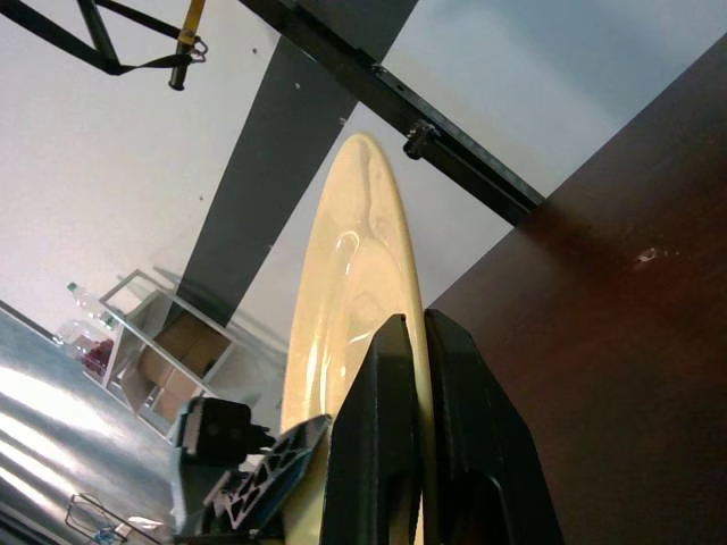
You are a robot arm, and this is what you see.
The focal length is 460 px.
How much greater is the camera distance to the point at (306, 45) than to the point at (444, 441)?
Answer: 60.5 cm.
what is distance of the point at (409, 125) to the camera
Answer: 67.9 cm.
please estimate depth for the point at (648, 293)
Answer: 30.1 cm.
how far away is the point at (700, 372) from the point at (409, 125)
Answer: 53.0 cm.
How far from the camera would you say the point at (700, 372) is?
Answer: 23.0 cm.
